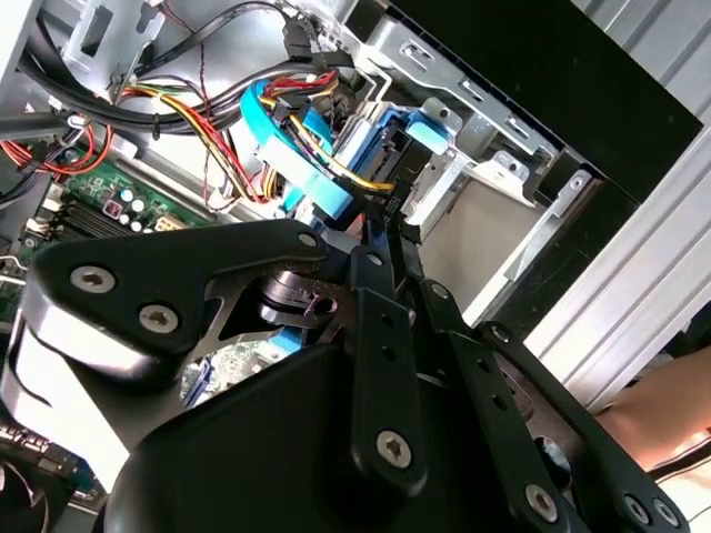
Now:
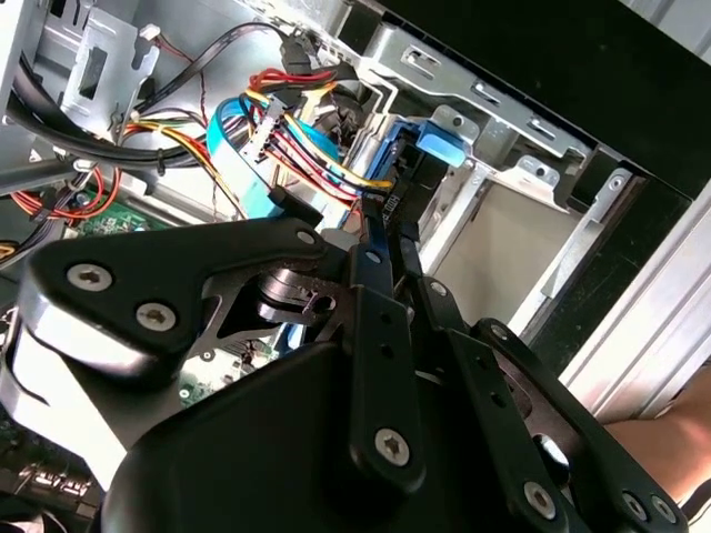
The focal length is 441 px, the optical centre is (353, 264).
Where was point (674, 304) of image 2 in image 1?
[624, 309]
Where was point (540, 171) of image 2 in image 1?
[513, 166]
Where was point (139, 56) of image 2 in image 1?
[144, 20]
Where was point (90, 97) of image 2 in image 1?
[91, 55]
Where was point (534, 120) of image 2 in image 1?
[512, 119]
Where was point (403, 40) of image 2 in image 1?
[403, 34]
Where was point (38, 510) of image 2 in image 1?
[0, 461]
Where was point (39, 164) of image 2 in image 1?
[32, 116]
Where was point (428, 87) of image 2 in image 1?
[421, 79]
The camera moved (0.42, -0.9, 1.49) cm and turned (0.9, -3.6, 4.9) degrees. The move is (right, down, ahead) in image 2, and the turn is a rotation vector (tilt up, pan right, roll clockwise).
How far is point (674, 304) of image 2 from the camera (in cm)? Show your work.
Same point in image 1: (624, 309)
Lens distortion: small
With the camera's turn undone = (624, 309) rotated by (-0.9, 3.6, -4.9) degrees = (667, 292)
Parallax in y = 292 - 304 = -12 px
Pixels from centre = 292 - 264 = 28 px
Depth = (focal length * move down - pixels from centre * move ahead) / parallax = (441 * (-0.9) - 28 * 1.49) / (-12) = (-396.9 - 41.72) / (-12) = -438.62 / (-12) = 36.6 cm
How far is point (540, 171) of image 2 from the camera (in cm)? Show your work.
Same point in image 1: (513, 166)
Lens distortion: small
With the camera's turn undone = (513, 166) rotated by (-0.9, 3.6, -4.9) degrees = (535, 156)
Parallax in y = 156 - 171 = -15 px
Pixels from centre = 156 - 264 = -108 px
Depth = (focal length * move down - pixels from centre * move ahead) / parallax = (441 * (-0.9) - (-108) * 1.49) / (-15) = (-396.9 - (-160.92)) / (-15) = -235.98 / (-15) = 15.7 cm
